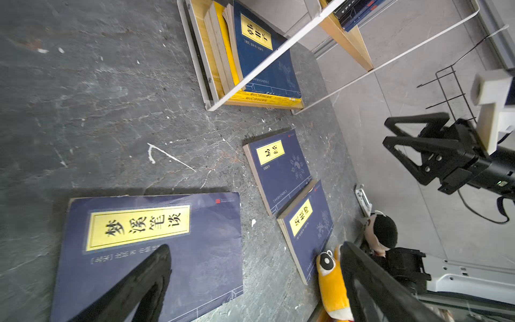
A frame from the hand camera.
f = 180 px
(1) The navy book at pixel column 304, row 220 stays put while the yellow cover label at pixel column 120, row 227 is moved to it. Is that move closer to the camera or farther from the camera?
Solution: farther
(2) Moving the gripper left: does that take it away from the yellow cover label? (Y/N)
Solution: N
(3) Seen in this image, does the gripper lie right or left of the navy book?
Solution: left
